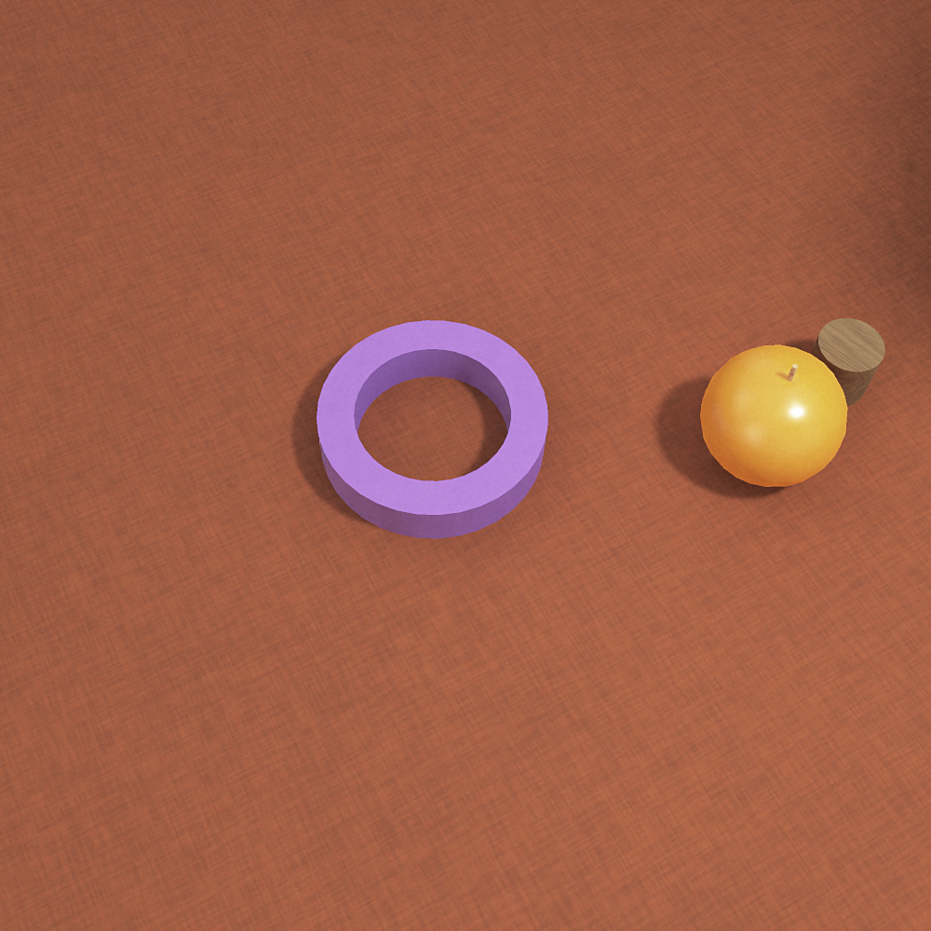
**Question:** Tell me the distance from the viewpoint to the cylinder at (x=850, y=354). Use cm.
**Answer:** Roughly 58.9cm from the viewpoint.

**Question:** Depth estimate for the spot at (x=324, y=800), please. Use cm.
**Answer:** Maybe 50.5cm.

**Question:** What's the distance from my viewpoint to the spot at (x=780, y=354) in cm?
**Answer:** Close to 55.4cm.

